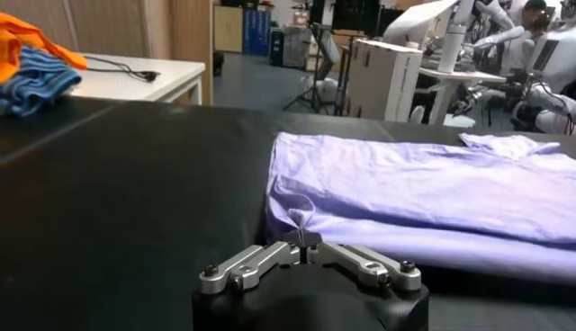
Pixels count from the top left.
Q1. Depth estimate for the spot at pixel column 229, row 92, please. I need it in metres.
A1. 3.983 metres

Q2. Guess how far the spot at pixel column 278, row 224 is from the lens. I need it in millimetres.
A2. 273 millimetres

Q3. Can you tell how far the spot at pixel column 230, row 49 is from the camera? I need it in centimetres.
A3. 738.7 centimetres

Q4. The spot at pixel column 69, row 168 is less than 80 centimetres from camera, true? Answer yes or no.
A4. yes

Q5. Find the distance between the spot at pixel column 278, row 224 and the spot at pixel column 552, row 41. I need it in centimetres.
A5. 213.4 centimetres

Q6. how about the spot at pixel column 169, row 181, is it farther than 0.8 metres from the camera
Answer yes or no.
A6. no

